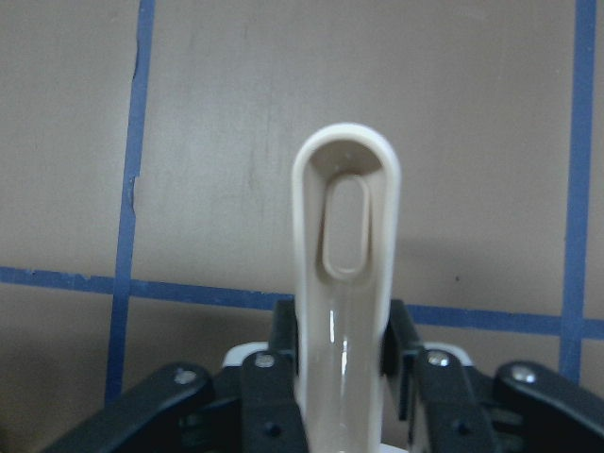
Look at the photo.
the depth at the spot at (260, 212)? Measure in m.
Maybe 0.246 metres.
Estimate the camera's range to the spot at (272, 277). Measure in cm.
24.0 centimetres, roughly.
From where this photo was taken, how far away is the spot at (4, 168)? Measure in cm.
I'd say 27.8 centimetres.
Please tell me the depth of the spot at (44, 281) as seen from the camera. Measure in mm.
Somewhere near 263 millimetres.
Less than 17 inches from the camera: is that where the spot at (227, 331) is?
Yes.
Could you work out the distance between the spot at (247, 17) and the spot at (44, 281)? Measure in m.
About 0.200 metres, straight-line.
